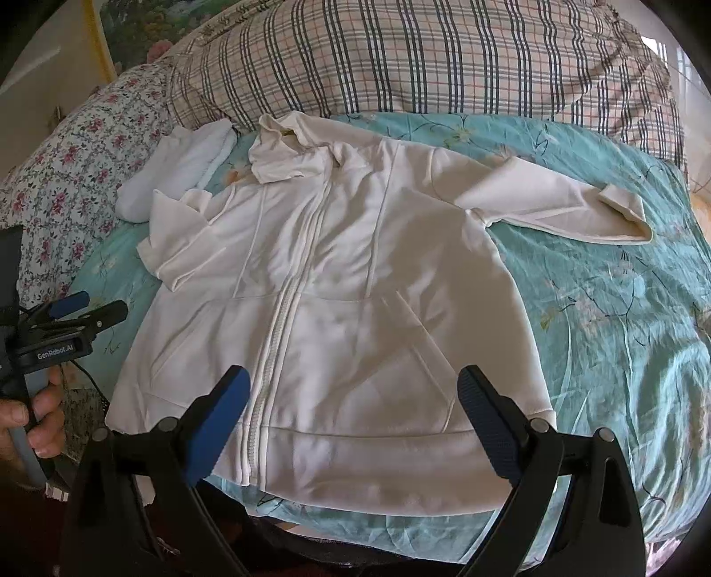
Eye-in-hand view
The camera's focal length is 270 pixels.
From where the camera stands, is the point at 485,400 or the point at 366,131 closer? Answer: The point at 485,400 is the nearer one.
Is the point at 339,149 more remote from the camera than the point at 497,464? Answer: yes
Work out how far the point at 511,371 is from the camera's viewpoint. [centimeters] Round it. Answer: Maybe 18 centimeters.
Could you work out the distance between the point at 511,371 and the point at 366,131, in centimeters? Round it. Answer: I'd say 50 centimeters.
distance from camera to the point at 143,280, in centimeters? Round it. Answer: It's about 42 centimeters away.
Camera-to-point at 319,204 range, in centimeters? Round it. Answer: Maybe 42 centimeters.
